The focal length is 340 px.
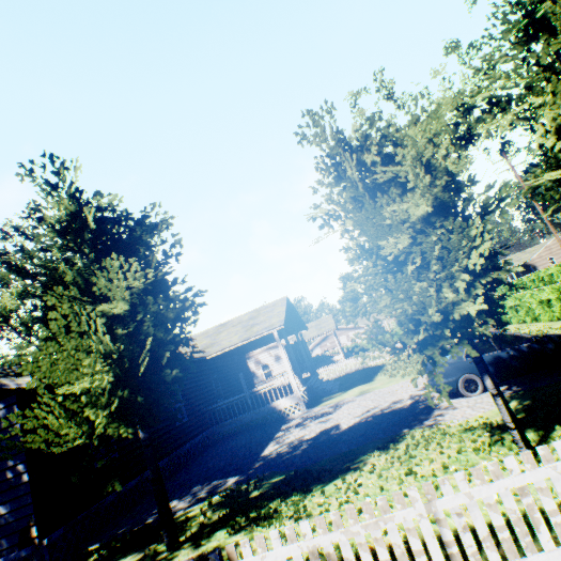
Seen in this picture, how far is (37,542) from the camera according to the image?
835 centimetres

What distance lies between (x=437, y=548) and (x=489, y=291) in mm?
4019

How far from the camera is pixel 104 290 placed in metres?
6.08

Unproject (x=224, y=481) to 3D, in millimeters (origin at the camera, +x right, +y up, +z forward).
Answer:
(-1579, -5705, 10201)

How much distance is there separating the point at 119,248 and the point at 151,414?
11.6 ft

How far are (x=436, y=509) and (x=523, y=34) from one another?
8.85m

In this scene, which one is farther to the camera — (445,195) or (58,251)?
(58,251)

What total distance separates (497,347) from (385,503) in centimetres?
854

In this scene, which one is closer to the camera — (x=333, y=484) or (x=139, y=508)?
(x=333, y=484)

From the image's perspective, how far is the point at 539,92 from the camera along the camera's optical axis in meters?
6.97

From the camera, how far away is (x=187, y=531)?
7.24m

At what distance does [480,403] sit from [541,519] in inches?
248

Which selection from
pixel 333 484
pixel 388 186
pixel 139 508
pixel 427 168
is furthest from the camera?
pixel 139 508

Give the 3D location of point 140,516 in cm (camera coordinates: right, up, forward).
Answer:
(-373, -627, 966)

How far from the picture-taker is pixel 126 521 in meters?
9.71

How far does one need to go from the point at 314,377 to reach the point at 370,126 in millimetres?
19842

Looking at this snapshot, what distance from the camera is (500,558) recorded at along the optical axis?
14.3 feet

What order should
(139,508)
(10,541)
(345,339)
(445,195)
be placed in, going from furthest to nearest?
(345,339) → (139,508) → (10,541) → (445,195)

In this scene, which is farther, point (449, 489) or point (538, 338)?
point (538, 338)

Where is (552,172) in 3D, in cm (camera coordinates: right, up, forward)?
(589, 234, 711)

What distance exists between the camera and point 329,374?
31.2 metres

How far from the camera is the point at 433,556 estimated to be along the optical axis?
166 inches

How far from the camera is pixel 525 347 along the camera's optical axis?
10.6 meters
